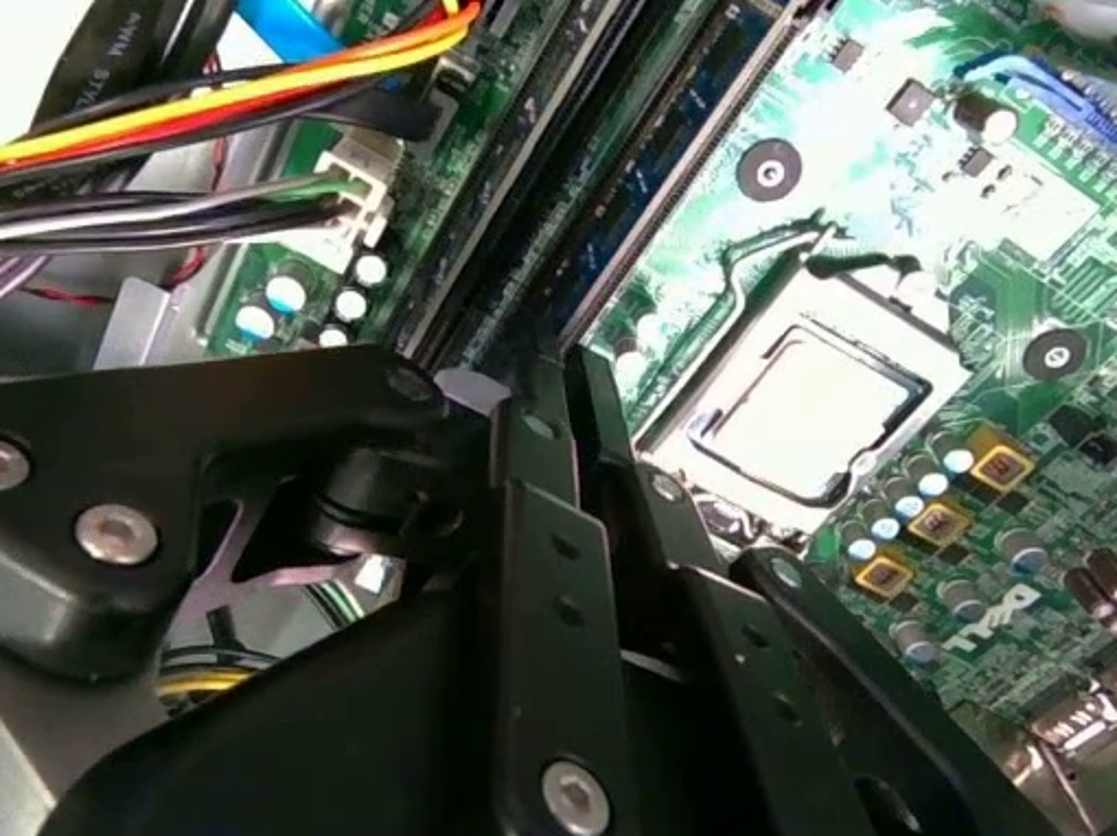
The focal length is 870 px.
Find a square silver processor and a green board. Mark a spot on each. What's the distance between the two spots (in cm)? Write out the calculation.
Square silver processor: at (820, 386), depth ~ 18.0 cm
Green board: at (1048, 241), depth ~ 16.6 cm
Offset in the image plane ~ 4.8 cm
Depth offset = 18.0 - 16.6 = 1.4 cm
Distance = sqrt(offset in the image plane**2 + depth offset**2) = sqrt(4.8**2 + 1.4**2) = 5.0 cm
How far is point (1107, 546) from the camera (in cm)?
20.6
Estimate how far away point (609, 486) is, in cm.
12.6
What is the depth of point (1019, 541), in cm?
20.3
